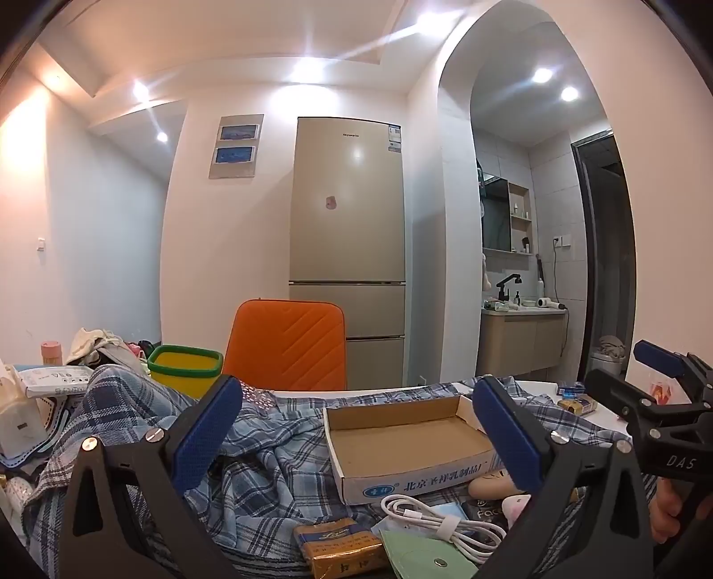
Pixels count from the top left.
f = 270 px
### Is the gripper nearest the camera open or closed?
It is open.

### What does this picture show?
A gripper reaches over a cluttered surface with plaid fabric, an empty cardboard box and a coiled white cable, in a room with a tall refrigerator and an arched opening to a sink area.

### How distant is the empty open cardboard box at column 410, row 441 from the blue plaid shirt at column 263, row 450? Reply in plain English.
Straight-line distance, the blue plaid shirt at column 263, row 450 to the empty open cardboard box at column 410, row 441: 0.21 meters.

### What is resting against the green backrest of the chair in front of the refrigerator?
The chair's backrest is orange, not green.

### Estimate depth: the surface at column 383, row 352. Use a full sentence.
In camera coordinates, the surface at column 383, row 352 has a depth of 1.23 meters.

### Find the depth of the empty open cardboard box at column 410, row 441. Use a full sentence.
Along the camera's viewing axis, the empty open cardboard box at column 410, row 441 is 0.36 meters out.

